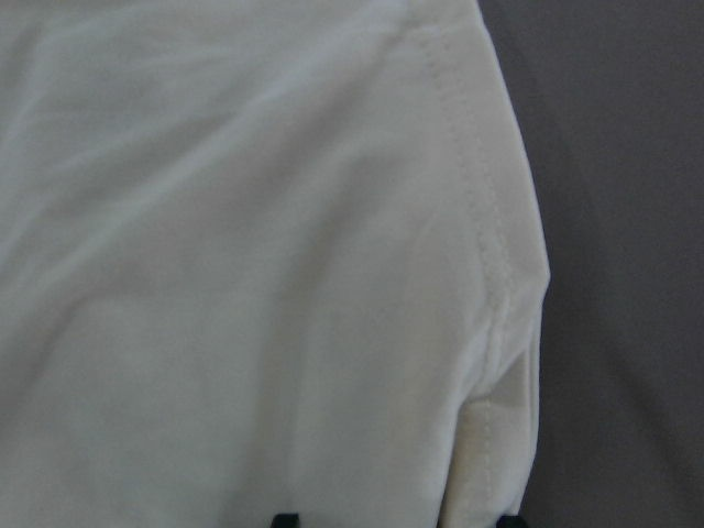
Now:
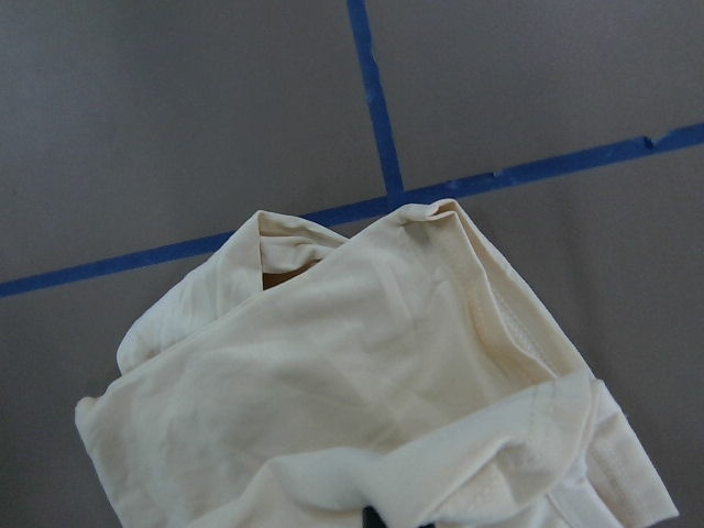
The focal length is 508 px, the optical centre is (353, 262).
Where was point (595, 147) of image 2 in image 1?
out of view
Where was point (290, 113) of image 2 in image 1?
out of view
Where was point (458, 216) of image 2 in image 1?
out of view
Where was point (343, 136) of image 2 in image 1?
out of view
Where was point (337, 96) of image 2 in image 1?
out of view
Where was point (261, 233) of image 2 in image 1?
out of view
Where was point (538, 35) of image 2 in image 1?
out of view
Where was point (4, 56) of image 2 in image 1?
out of view
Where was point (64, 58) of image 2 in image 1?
out of view
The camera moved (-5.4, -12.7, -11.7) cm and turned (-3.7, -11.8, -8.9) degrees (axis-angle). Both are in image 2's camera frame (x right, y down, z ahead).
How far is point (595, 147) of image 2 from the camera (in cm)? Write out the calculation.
Same point in image 1: out of view, so can't triangulate
Depth by eye ≈ 25.5 cm
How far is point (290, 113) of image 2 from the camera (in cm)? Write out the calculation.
Same point in image 1: out of view, so can't triangulate
Depth by eye ≈ 30.1 cm
